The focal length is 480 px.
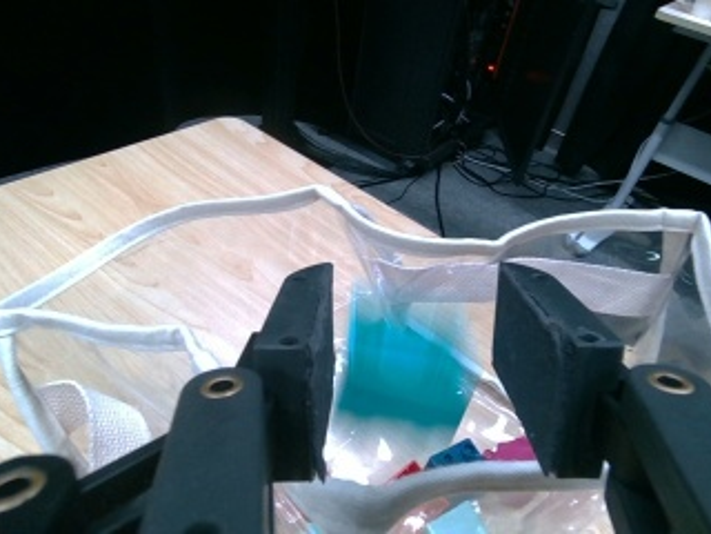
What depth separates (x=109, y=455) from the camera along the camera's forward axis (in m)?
0.19

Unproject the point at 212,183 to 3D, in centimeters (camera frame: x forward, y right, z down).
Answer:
(51.6, -15.1, -8.8)

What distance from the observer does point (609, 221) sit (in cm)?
21.5

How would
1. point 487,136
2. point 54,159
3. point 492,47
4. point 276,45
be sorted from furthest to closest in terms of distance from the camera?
point 487,136
point 492,47
point 276,45
point 54,159

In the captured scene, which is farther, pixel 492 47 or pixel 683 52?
pixel 492 47

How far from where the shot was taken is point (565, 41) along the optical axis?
1.40m

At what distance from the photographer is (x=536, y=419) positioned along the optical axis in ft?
0.27

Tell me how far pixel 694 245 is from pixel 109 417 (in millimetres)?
255

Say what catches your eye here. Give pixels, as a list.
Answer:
- teal brick (401, 370)

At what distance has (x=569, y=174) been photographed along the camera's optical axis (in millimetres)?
1969

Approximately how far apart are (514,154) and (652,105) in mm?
497

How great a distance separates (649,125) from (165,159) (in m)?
1.74

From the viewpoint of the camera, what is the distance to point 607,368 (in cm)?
6.9

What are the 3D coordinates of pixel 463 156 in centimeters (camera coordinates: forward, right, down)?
(194.6, 43.9, -44.7)

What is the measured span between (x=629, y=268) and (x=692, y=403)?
208 mm

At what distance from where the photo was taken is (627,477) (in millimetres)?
65

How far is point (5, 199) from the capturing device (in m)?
0.45

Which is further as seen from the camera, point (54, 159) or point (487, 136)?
point (487, 136)
